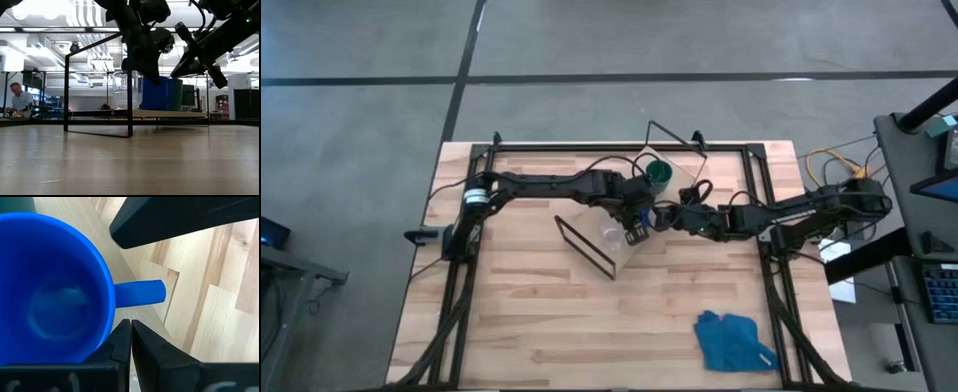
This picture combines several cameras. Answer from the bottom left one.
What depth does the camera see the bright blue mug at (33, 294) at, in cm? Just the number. 15.1
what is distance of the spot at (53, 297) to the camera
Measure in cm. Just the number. 16.0
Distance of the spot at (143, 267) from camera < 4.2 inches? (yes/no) No
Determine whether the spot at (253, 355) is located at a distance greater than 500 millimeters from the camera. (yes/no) No
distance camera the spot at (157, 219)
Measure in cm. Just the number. 7.5
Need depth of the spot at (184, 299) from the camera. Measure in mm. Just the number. 238
